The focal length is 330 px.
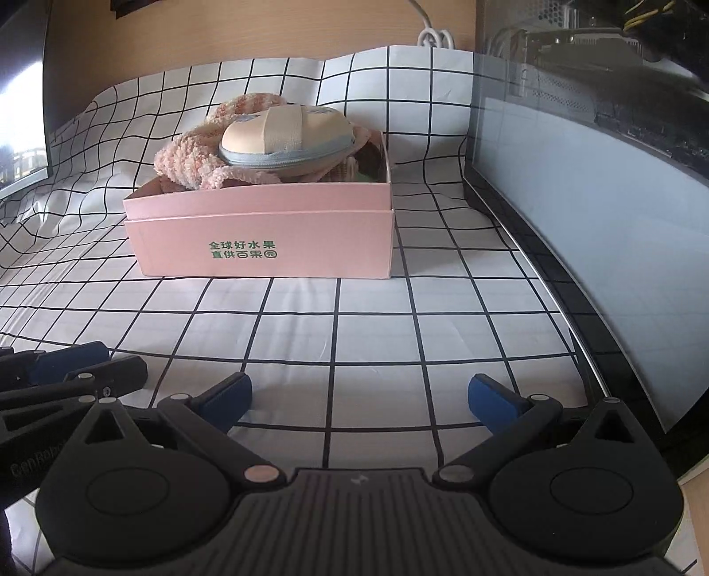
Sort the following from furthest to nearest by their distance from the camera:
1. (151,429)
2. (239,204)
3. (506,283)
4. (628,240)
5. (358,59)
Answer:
(358,59), (506,283), (239,204), (628,240), (151,429)

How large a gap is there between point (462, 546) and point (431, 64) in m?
0.396

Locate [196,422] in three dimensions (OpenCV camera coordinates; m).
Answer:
(-0.040, 0.032, 0.071)

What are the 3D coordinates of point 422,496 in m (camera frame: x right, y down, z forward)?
(0.011, 0.035, 0.049)

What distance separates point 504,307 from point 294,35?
1.332 ft

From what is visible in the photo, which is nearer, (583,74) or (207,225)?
(583,74)

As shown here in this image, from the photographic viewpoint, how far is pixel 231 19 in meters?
0.320

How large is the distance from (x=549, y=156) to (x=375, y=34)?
0.292 meters

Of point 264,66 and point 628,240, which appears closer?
point 628,240

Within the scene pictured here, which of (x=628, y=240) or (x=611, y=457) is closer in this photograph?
(x=611, y=457)

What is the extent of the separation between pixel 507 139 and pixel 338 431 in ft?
0.819

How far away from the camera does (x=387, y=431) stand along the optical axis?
14.3 centimetres

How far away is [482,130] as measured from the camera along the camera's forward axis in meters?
0.291

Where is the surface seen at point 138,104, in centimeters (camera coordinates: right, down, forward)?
(-31.6, -27.0, 34.5)

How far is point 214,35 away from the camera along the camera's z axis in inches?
12.90

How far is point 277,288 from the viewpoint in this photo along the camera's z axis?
23.2cm

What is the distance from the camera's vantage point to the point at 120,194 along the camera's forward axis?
364 millimetres

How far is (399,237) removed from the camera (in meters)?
0.296

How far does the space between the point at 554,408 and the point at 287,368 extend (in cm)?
13.4

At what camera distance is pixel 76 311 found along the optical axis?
194mm

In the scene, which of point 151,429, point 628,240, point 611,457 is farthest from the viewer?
point 628,240

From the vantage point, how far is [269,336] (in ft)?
0.631

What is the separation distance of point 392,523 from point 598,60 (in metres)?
0.204
